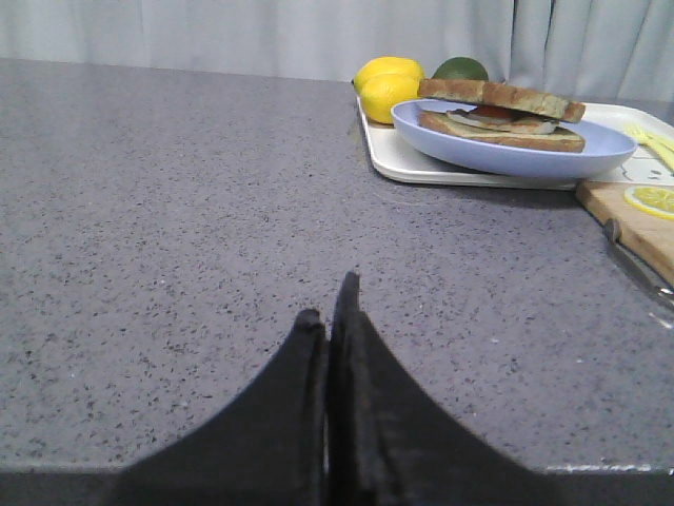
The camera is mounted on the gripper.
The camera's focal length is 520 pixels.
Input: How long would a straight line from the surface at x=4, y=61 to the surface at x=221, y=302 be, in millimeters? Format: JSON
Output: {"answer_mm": 645}
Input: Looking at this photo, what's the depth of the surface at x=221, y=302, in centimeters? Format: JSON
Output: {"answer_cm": 30}
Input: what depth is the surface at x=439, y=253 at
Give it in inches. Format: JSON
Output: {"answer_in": 14}
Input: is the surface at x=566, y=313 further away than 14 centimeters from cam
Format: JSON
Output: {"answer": true}
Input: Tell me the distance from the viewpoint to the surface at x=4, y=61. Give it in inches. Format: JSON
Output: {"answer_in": 28}
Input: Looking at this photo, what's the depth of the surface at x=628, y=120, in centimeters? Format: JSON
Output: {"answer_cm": 68}
